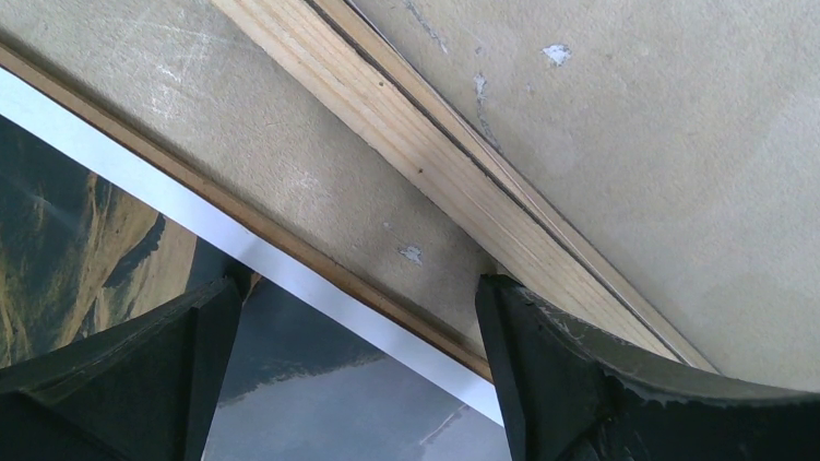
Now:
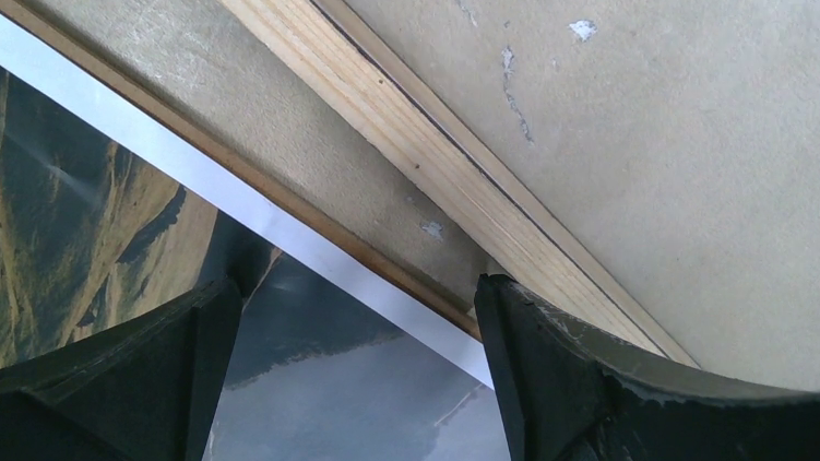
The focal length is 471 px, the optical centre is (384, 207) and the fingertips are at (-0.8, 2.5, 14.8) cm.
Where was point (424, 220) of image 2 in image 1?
[402, 244]
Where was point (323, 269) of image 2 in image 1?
[303, 293]
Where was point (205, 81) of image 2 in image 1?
[180, 112]
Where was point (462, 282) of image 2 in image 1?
[444, 304]
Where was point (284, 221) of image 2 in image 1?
[261, 247]
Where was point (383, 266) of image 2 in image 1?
[361, 291]
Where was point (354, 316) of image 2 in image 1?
[335, 338]
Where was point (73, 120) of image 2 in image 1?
[53, 153]
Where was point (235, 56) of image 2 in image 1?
[207, 87]
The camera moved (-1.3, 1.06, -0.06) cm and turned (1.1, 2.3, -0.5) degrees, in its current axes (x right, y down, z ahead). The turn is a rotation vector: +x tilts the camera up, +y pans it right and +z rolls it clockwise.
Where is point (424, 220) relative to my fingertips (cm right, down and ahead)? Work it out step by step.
Match in image 1: (402, 244)
Lens distortion: small
Without the rotation = (402, 244) rotated by (-1.1, -2.3, 0.5) degrees = (383, 253)
Disparity in x = 383 − 424 = -41 px
Pixels from centre = 383 − 384 = -1 px
Depth = (focal length × move right − pixels from centre × move ahead) ÷ disparity = (471 × (-1.3) − (-1) × (-0.06)) ÷ (-41) = (-612.3 − 0.06) ÷ (-41) = -612.36 ÷ (-41) = 14.9 cm
Right of the camera = (x − centre x) × depth ÷ focal length = (424 − 384) × 14.9 ÷ 471 = 1.3 cm
Down from the camera = (y − centre y) × depth ÷ focal length = (220 − 207) × 14.9 ÷ 471 = 0.4 cm
Offset = (right, down, depth) − fingertips = (1.3, 0.4, 14.9) − (-0.8, 2.5, 14.8) = (2.1, -2.1, 0.1) cm
Between the fingers? no
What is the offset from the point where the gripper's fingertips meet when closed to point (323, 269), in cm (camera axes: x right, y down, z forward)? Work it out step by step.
Match in image 1: (303, 293)
Lens distortion: small
Without the rotation = (303, 293) rotated by (-1.1, -2.3, 0.5) degrees = (282, 302)
Disparity in x = 282 − 323 = -41 px
Pixels from centre = 282 − 384 = -102 px
Depth = (focal length × move right − pixels from centre × move ahead) ÷ disparity = (471 × (-1.3) − (-102) × (-0.06)) ÷ (-41) = (-612.3 − 6.12) ÷ (-41) = -618.42 ÷ (-41) = 15.1 cm
Right of the camera = (x − centre x) × depth ÷ focal length = (323 − 384) × 15.1 ÷ 471 = -2.0 cm
Down from the camera = (y − centre y) × depth ÷ focal length = (269 − 207) × 15.1 ÷ 471 = 2.0 cm
Offset = (right, down, depth) − fingertips = (-2.0, 2.0, 15.1) − (-0.8, 2.5, 14.8) = (-1.2, -0.5, 0.3) cm
Between the fingers? maybe
